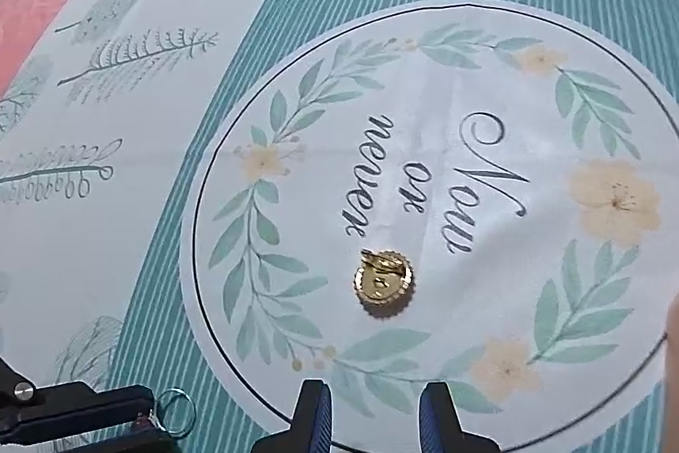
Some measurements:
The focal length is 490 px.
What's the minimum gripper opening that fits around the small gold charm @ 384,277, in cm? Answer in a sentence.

I'd estimate 2.0 cm.

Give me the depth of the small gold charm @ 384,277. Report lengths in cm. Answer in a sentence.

I'd say 16.0 cm.

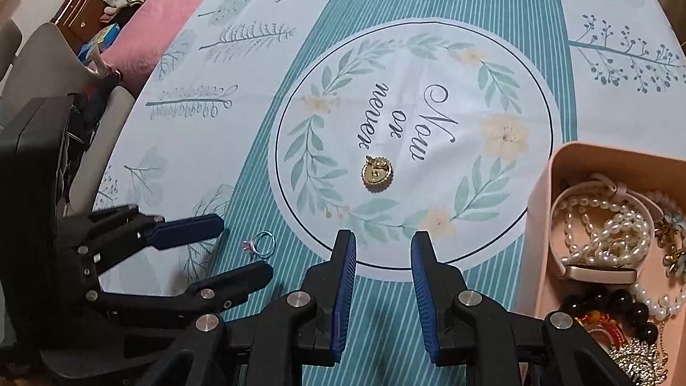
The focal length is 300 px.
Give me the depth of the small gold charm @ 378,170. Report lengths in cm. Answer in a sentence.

I'd say 18.8 cm.

